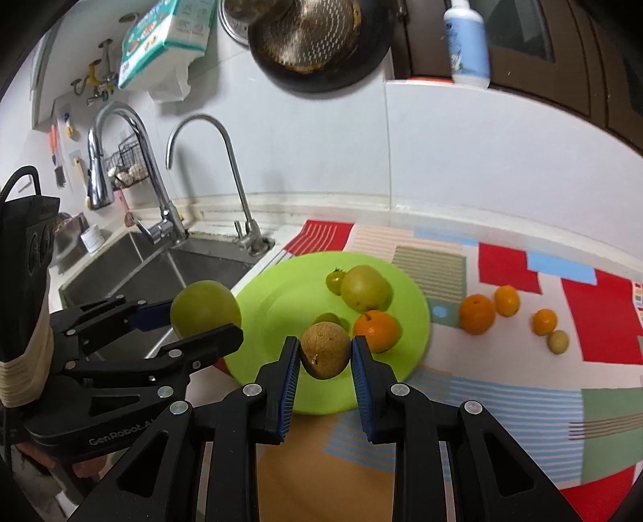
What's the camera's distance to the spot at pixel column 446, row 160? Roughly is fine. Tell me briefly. Along the camera's viewing axis, the spot at pixel column 446, row 160 is 12 in out.
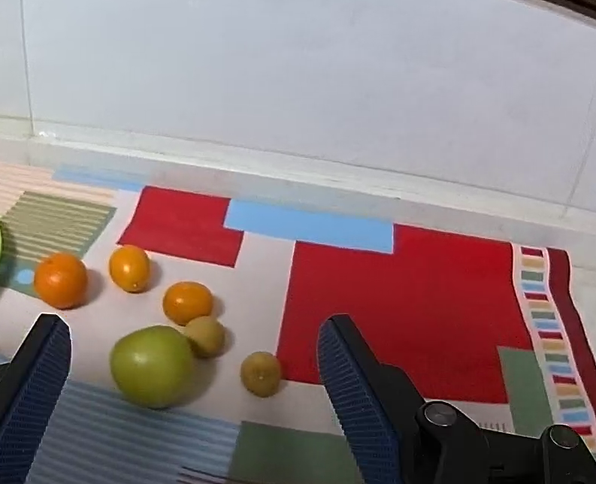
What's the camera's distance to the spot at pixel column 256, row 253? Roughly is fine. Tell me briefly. Along the camera's viewing axis, the spot at pixel column 256, row 253 is 16 in out.
